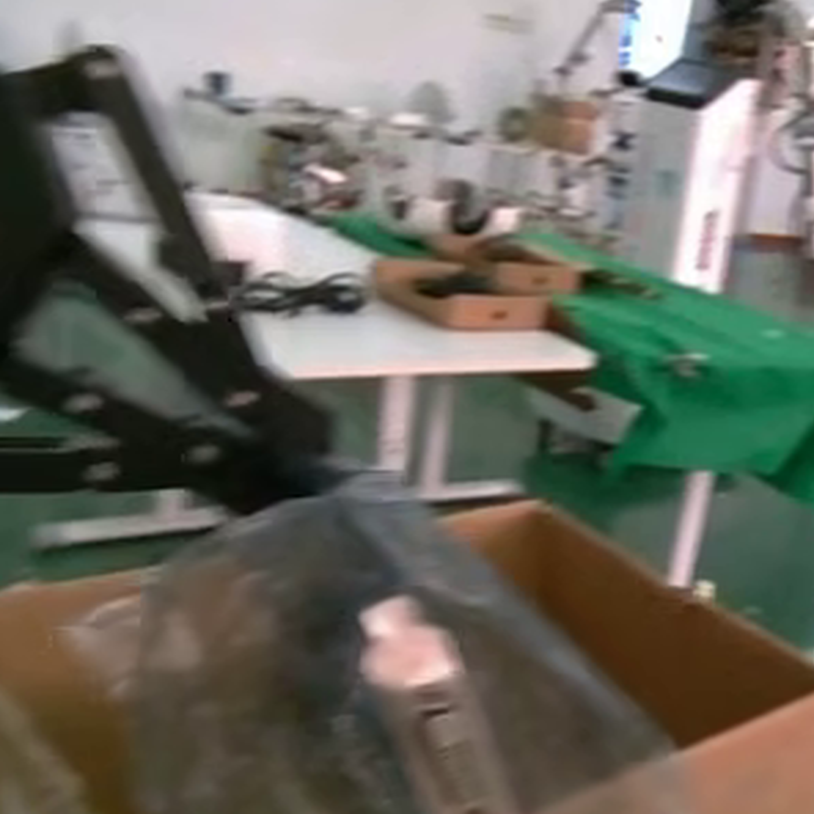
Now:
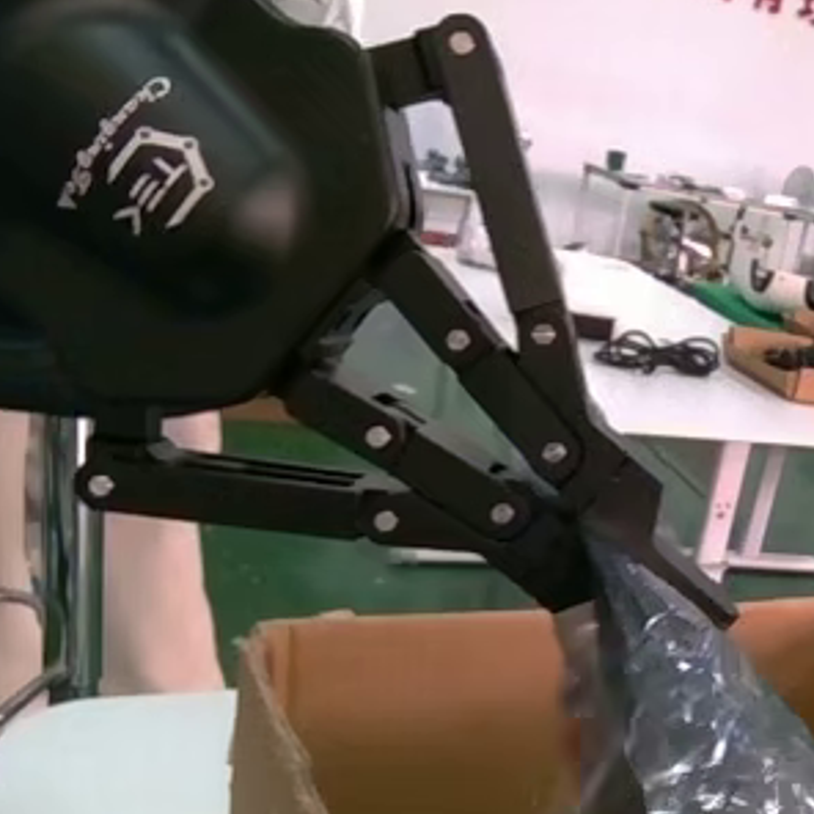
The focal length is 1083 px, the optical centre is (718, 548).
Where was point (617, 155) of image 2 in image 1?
[219, 77]
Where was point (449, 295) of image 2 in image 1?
[124, 278]
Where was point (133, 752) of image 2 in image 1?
out of view
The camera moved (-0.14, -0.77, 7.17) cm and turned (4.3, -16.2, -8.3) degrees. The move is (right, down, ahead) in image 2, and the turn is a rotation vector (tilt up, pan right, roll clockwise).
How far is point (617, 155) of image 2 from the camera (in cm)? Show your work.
In image 1: (219, 77)
Lens distortion: small
Without the rotation = (219, 77) rotated by (-4.3, 16.2, 8.3) degrees = (622, 162)
Parallax in y = 162 - 155 = 7 px, too small to triangulate
Depth ≈ 595.4 cm
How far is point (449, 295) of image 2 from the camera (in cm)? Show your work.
In image 1: (124, 278)
Lens distortion: small
Without the rotation = (124, 278) rotated by (-4.3, 16.2, 8.3) degrees = (515, 332)
Parallax in x = 515 - 449 = 66 px
Pixels from centre = 515 - 718 = -203 px
Depth = (focal length · move right - pixels from centre · move ahead) / parallax = (1083 · (-0.14) - (-203) · 7.17) / 66 = (-151.62 - (-1455.51)) / 66 = 1303.89 / 66 = 19.8 cm
